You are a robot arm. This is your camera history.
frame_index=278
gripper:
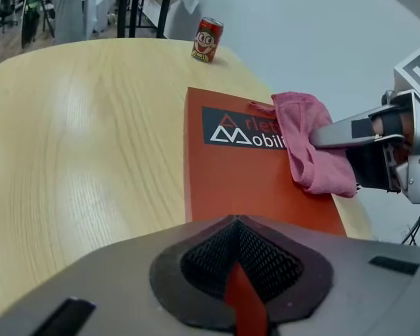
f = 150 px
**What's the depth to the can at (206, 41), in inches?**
The camera is 9.4 inches from the can at (206, 41).

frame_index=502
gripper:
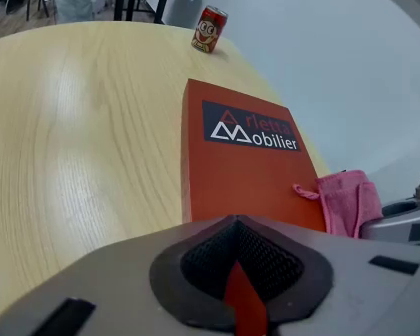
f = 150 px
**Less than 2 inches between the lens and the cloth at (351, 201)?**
No.

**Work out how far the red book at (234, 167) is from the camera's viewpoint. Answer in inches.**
Approximately 5.2 inches.

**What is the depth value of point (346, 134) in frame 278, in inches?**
Depth: 4.7 inches.

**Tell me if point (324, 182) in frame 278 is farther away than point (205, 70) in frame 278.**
No.

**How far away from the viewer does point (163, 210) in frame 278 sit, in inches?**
Roughly 5.2 inches from the viewpoint.

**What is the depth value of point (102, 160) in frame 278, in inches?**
5.4 inches from the camera.

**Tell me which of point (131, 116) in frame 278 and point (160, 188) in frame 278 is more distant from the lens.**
Point (131, 116) in frame 278 is the farther one.

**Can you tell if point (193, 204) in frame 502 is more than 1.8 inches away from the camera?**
Yes.

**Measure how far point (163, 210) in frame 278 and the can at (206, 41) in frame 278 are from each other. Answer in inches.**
Straight line: 12.1 inches.

